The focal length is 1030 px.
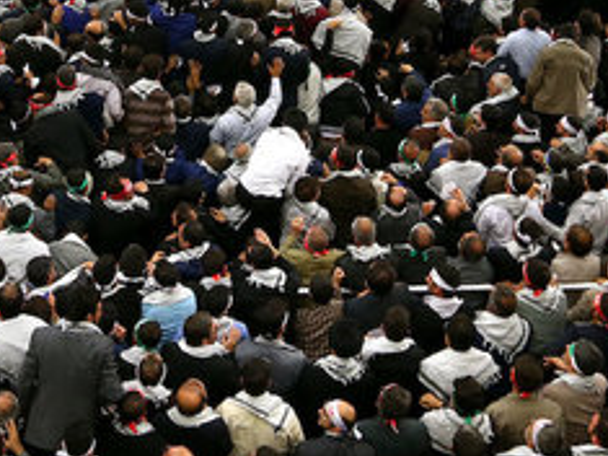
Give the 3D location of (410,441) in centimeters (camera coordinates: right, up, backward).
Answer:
(37, -77, -402)

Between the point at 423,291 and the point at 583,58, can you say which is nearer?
the point at 423,291

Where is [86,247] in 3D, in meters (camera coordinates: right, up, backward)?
(-1.06, -0.10, -5.01)

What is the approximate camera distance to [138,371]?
4.20 metres

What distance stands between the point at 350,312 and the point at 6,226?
170 centimetres

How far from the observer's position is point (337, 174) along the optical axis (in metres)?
5.61

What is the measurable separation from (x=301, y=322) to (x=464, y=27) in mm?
4511

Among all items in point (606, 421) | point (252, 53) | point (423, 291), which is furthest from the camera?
point (252, 53)

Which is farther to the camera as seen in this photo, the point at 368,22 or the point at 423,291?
the point at 368,22

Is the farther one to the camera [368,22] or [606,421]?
[368,22]

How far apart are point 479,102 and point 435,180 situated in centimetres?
129

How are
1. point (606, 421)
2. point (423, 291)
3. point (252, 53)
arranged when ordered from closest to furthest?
point (606, 421), point (423, 291), point (252, 53)

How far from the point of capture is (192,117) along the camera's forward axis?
21.7ft

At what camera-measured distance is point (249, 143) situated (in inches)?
240

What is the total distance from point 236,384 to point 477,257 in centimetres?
147

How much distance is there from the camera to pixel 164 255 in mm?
5003

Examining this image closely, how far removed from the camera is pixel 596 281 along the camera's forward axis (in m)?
5.15

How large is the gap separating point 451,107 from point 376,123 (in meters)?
0.64

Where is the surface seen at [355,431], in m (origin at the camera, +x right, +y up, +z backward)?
(0.18, -0.74, -4.03)

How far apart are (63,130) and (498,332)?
264 centimetres

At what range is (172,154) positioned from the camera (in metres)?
6.29

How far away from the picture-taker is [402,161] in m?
6.17

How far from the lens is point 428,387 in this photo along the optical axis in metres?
4.35
